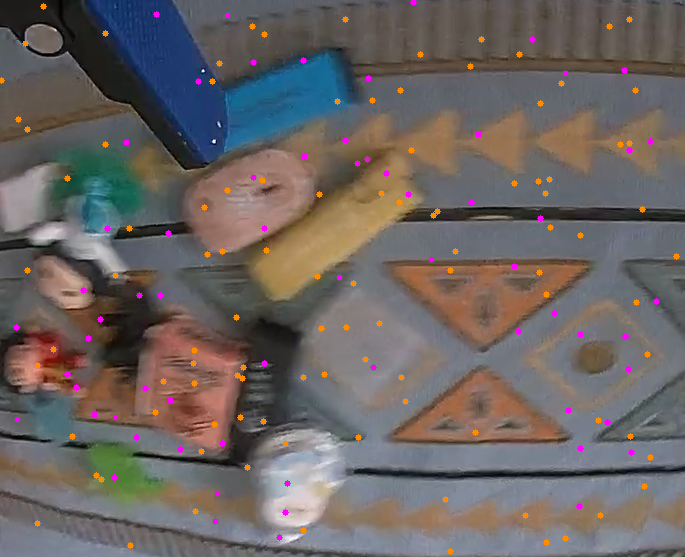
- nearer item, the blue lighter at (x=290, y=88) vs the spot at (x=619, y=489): blue lighter at (x=290, y=88)
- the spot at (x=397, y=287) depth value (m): 0.245
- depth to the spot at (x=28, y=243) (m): 0.290
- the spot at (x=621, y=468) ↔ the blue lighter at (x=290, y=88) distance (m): 0.226
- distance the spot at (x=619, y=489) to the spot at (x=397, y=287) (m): 0.149
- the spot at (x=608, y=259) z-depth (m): 0.217
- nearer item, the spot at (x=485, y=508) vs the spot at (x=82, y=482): spot at (x=485, y=508)
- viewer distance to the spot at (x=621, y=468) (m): 0.245
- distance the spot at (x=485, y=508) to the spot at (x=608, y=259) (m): 0.140
